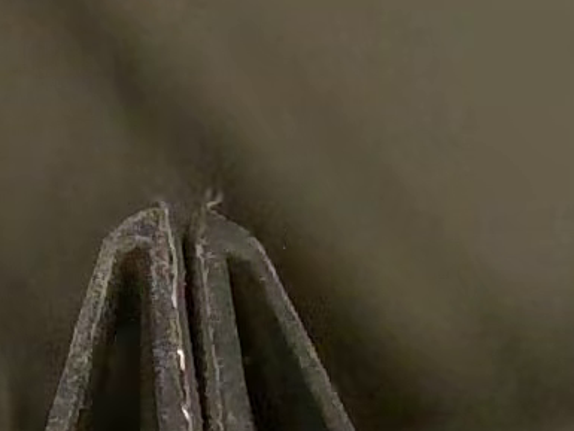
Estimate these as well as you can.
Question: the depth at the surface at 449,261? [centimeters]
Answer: About 16.2 centimeters.

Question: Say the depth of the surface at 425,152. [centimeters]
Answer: About 16.4 centimeters.

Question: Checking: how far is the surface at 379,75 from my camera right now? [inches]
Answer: About 6.5 inches.

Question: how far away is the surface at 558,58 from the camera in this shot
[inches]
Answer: About 6.7 inches.

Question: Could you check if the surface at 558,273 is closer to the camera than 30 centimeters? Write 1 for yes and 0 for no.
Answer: 1

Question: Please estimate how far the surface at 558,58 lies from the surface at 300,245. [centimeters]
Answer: About 5.1 centimeters.

